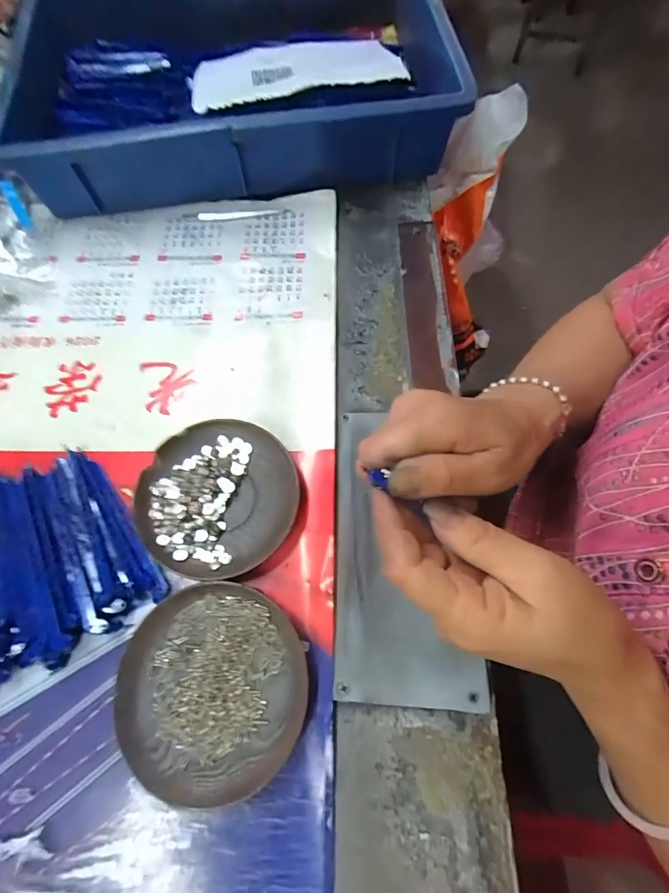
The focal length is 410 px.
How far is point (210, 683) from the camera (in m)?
0.248
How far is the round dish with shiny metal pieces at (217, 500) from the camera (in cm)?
29.8
